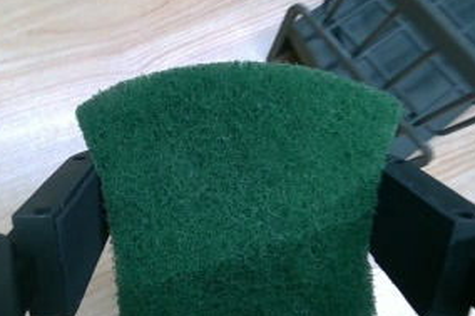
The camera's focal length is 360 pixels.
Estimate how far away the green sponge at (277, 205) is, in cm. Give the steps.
Actual span ≈ 5.4 cm
Opposite edges: (106, 205), (373, 205)
Span in pixels = 373 - 106 = 267 px
Distance = focal length × actual span / span in pixels = 360 × 5.4 / 267 = 7.3 cm
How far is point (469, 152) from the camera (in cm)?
21.5
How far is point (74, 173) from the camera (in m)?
0.081
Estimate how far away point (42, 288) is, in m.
0.069
